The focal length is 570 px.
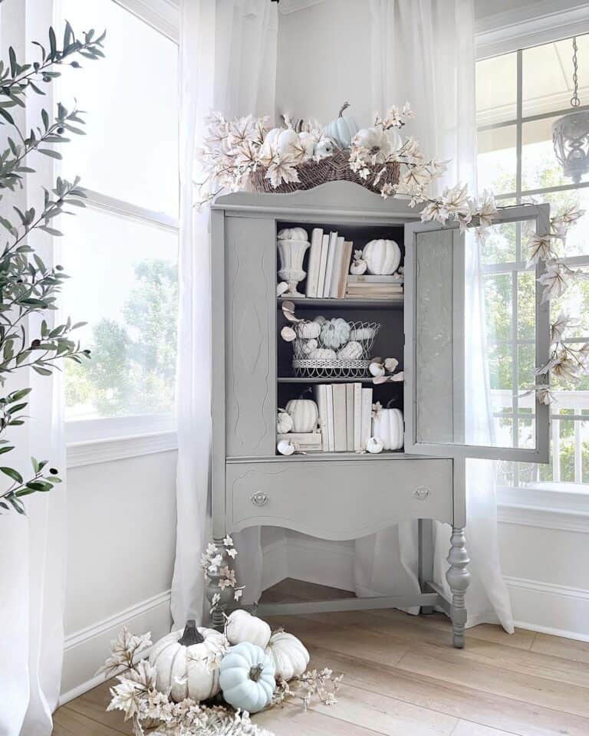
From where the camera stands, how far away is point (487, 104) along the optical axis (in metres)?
2.44

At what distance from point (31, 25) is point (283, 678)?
2.01 meters

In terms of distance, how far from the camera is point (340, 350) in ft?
7.11

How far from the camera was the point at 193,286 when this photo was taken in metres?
2.15

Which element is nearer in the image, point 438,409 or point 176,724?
point 176,724

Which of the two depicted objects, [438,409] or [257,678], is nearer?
[257,678]

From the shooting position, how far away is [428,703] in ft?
5.70

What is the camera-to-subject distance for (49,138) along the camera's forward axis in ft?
3.76

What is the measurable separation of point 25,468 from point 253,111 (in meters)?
1.68

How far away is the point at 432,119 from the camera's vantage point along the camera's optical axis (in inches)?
92.1

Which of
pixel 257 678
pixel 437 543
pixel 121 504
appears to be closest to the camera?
pixel 257 678

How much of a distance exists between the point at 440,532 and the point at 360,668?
2.13ft

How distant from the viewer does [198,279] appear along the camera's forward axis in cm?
216

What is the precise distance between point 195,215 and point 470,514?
5.20 ft

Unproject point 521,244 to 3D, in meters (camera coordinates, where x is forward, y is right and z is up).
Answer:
(1.99, 0.79, 0.43)

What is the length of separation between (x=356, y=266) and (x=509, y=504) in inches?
45.8

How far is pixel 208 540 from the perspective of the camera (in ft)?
7.28

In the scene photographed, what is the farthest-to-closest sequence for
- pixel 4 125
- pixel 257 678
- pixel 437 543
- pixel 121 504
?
1. pixel 437 543
2. pixel 121 504
3. pixel 257 678
4. pixel 4 125

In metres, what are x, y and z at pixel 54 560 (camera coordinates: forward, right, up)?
(1.62, -0.68, -0.55)

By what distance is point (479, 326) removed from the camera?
2.16 metres

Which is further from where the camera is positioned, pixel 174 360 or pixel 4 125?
pixel 174 360

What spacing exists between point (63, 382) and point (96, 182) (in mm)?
722

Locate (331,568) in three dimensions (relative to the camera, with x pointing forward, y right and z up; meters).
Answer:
(2.73, 0.18, -0.96)
